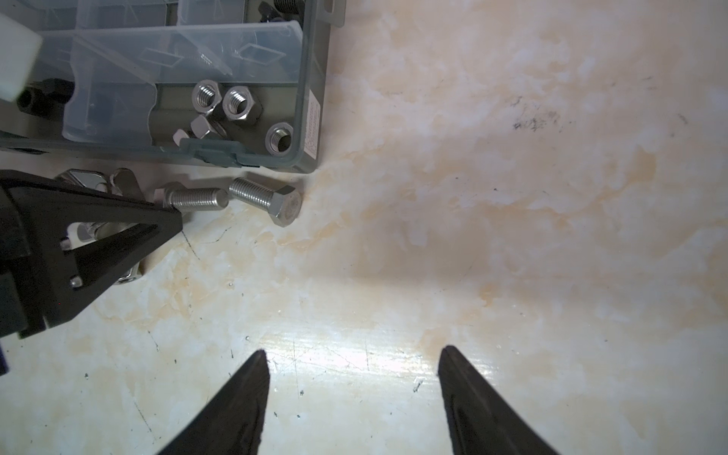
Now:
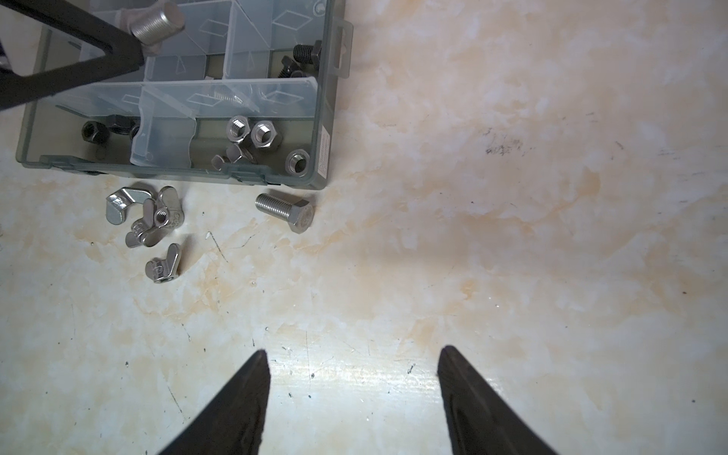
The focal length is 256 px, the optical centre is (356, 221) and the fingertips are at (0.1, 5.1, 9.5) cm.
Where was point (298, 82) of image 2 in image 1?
[276, 29]
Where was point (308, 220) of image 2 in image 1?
[294, 211]
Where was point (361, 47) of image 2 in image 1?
out of view
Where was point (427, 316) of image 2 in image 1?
[437, 326]
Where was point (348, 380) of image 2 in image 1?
[343, 399]
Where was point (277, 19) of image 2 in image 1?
out of view
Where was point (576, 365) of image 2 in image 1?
[616, 385]
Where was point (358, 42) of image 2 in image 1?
out of view
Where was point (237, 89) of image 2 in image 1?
[203, 44]
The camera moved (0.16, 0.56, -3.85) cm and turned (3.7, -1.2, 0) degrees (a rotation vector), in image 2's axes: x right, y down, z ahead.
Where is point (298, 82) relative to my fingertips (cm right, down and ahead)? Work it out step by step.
Match in image 1: (276, 29)
Lens distortion: small
Without the rotation = (276, 29) rotated by (-3.7, 1.2, 0) degrees = (285, 55)
Shift in y = 55 - 82 = -27 px
Pixels from centre = 55 - 221 = -166 px
Depth = (focal length * move down - pixels from centre * move ahead) / shift = (256 * 0.56 - (-166) * (-3.85)) / (-27) = (143.36 - 639.1) / (-27) = -495.74 / (-27) = 18.4 cm
Right of the camera: about -4.2 cm
Down from the camera: about -9.3 cm
Offset = (right, down, depth) - fingertips = (-4.2, -9.3, 18.4) - (0.1, 5.1, 9.5) = (-4.3, -14.4, 8.9) cm
Between the fingers? no
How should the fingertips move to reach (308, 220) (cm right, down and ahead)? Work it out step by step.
Match in image 1: (294, 211)
Lens distortion: small
Without the rotation = (294, 211) rotated by (-3.7, 1.2, 0) degrees = (300, 228)
Shift in x = 300 - 308 = -8 px, too small to triangulate
Estimated depth: about 22.3 cm
Right of the camera = (x - centre x) * depth / focal length = (308 - 356) * 22.3 / 256 = -4.2 cm
Down from the camera = (y - centre y) * depth / focal length = (220 - 221) * 22.3 / 256 = -0.1 cm
Offset = (right, down, depth) - fingertips = (-4.2, -0.1, 22.3) - (0.1, 5.1, 9.5) = (-4.3, -5.2, 12.8) cm
Between the fingers? no
